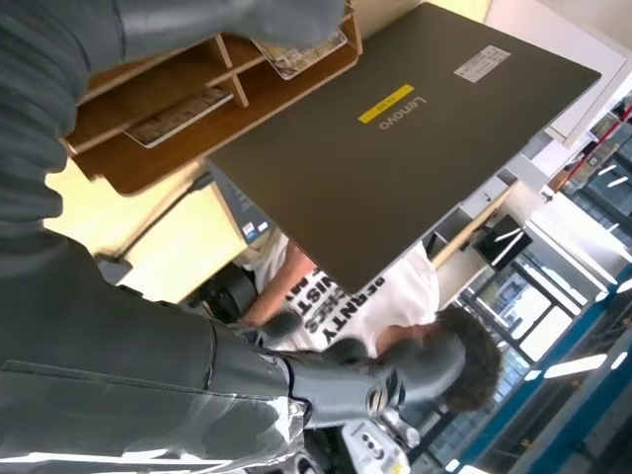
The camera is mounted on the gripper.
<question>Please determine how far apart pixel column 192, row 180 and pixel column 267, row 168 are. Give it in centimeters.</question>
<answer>Around 16 centimetres</answer>
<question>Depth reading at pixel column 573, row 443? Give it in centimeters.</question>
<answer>Around 338 centimetres</answer>
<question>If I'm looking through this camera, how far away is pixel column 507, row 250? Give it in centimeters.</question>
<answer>Around 305 centimetres</answer>
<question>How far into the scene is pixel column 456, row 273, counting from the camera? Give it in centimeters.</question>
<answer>Around 313 centimetres</answer>
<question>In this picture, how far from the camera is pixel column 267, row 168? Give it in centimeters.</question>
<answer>Around 43 centimetres</answer>
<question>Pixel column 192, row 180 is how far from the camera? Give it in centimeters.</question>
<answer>Around 55 centimetres</answer>
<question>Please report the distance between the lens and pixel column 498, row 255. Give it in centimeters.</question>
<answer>Around 306 centimetres</answer>
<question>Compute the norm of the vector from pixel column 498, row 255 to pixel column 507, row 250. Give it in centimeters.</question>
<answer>Around 7 centimetres</answer>
